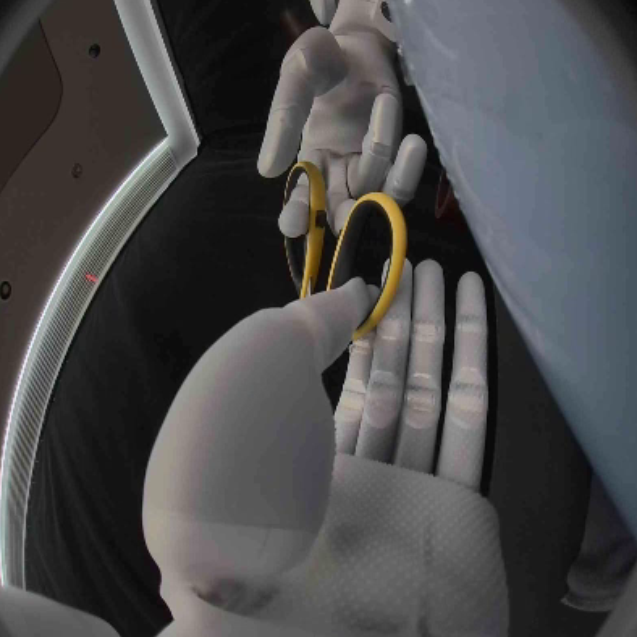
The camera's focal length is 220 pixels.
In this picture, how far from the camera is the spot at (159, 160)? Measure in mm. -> ~1010 mm
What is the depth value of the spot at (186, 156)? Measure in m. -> ~1.190 m
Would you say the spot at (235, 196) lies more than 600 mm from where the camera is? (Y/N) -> Y
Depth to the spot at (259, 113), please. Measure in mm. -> ~1118 mm
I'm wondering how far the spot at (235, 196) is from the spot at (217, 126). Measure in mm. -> ~659 mm
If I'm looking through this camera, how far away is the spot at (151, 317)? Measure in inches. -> ~27.9 in
